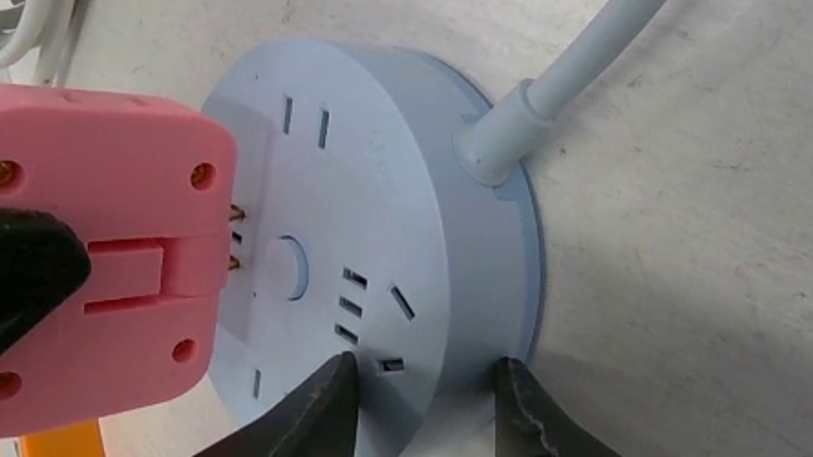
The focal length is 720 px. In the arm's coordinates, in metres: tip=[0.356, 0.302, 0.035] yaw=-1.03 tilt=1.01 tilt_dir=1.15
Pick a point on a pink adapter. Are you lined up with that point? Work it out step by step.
Pink adapter: at (134, 170)
Going straight down, the gripper lands at: (427, 375)
Gap right in the picture ≈ -0.032 m
Gap up in the picture ≈ 0.042 m
Picture right, in the arm's axes = (cos(yaw), sin(yaw)) = (cos(-1.03), sin(-1.03)) = (0.515, -0.857)
Picture up, in the arm's axes = (-sin(yaw), cos(yaw)) = (0.857, 0.515)
Move = gap right × picture right + gap up × picture up = -0.032 × (0.515, -0.857) + 0.042 × (0.857, 0.515) = (0.020, 0.049) m
Target = tip + move = (0.356, 0.302) + (0.020, 0.049) = (0.376, 0.351) m
Distance to move = √(0.020² + 0.049²) = 0.053 m
Lined up (within 0.02 m)? 0.053 ≥ 0.02, so no
